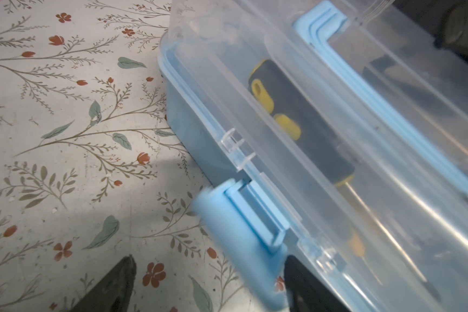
The approach-axis offset between the TCP and the screwdriver at (294, 120) is 36 mm.
Measured sideways from the fingers, the position of the screwdriver at (294, 120) is 47 mm right.
The up/down move of the end effector in its own frame that lines it up with the screwdriver at (294, 120) is 62 mm up.
